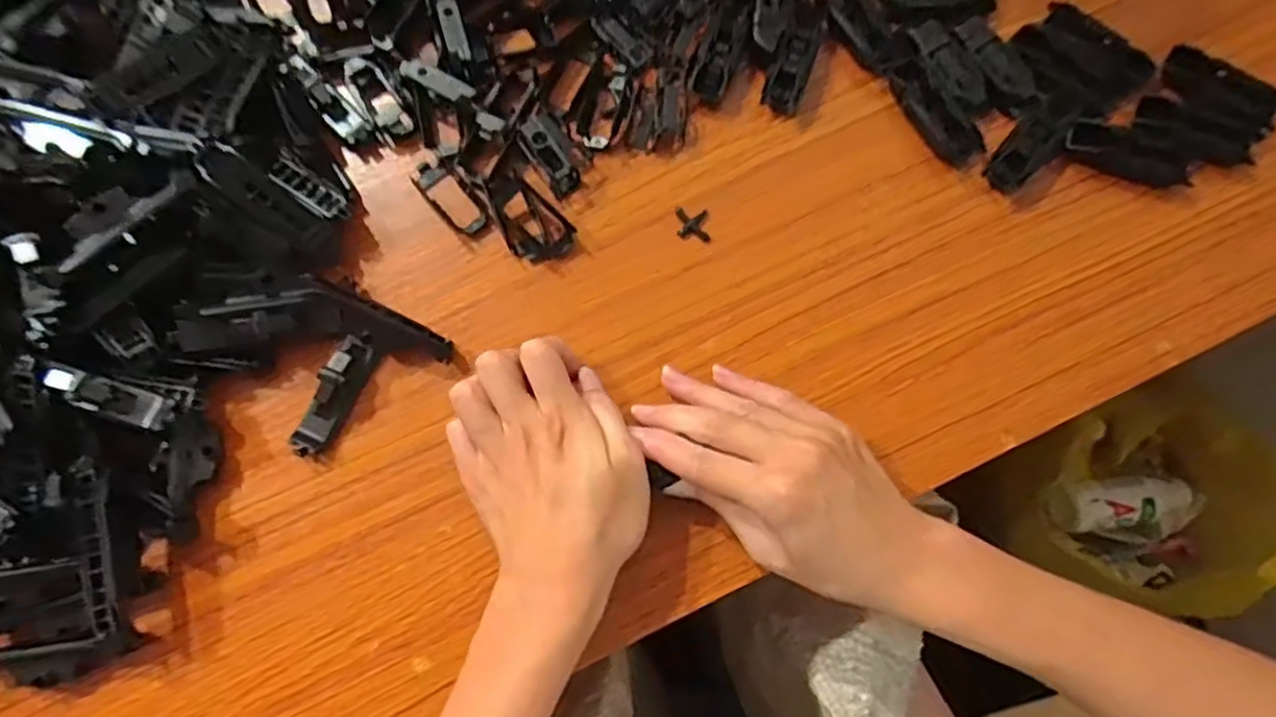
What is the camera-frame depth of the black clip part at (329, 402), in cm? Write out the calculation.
Opposite edges: (367, 334), (299, 455)
Real size parallel to the image plane ≈ 7.0 cm
Size in pixels = √((367 − 299)² + (455 − 334)²) = 139 px
Focal length ≈ 730 px
Distance = focal length × real size ÷ size in pixels = 730 × 7.0 ÷ 139 = 36.8 cm
